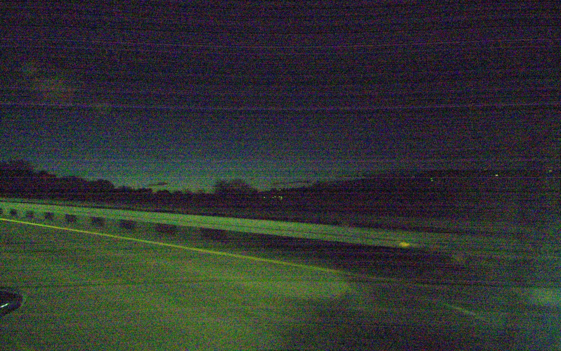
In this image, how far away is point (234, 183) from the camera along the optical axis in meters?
45.4

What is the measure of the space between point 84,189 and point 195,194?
38.3 feet

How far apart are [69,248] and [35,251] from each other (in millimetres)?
645

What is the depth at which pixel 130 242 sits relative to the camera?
7.40 meters

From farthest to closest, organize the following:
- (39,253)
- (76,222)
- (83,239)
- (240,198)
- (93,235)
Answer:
(240,198)
(76,222)
(93,235)
(83,239)
(39,253)

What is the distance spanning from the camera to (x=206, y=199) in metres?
37.2

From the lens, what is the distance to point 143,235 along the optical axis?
8496 mm

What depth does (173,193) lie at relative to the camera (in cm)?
3531

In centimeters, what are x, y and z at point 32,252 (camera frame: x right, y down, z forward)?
(-549, 153, 634)

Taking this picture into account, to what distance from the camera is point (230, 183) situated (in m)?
45.5

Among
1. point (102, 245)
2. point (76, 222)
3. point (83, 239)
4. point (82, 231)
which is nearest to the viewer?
point (102, 245)

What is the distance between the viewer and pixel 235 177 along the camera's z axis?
44.7 m

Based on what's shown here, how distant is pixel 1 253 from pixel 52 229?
3.77 metres

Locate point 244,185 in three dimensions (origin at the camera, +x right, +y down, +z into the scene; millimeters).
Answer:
(-5768, 632, 46092)

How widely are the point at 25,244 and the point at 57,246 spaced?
1126 millimetres

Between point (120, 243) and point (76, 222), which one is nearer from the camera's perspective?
point (120, 243)

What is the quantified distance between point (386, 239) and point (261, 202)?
26.5 metres

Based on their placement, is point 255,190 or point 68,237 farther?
point 255,190

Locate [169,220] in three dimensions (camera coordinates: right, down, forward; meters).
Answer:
(-3.17, 1.09, 8.20)

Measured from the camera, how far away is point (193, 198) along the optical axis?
36.5m

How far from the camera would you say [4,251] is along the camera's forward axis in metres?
6.46

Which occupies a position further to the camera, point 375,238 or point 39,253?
point 375,238

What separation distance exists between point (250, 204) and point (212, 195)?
616 centimetres
